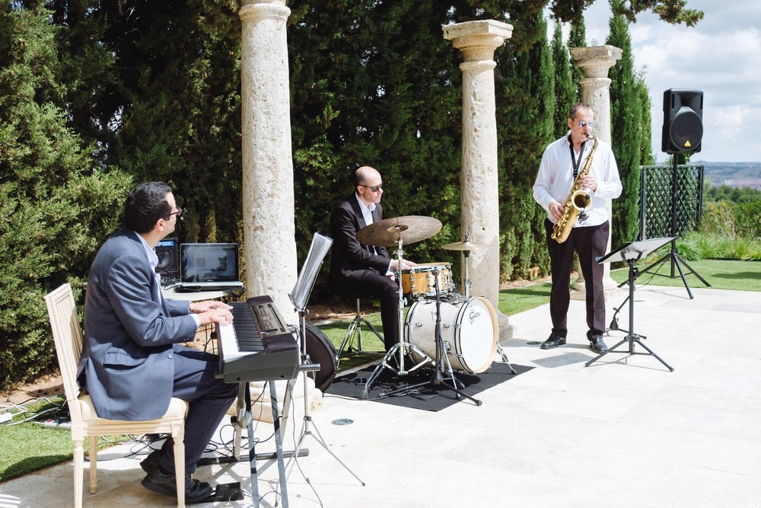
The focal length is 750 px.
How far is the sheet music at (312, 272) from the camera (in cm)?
389.6
